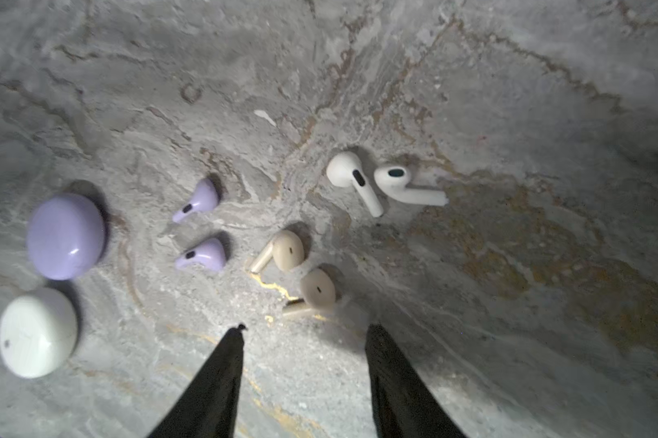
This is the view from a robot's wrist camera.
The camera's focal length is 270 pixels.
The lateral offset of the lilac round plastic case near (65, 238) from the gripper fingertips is 13.9 cm to the left.
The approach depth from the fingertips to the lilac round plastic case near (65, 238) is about 7.1 cm.
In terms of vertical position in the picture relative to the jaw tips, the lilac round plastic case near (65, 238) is further up.
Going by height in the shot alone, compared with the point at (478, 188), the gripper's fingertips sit lower.
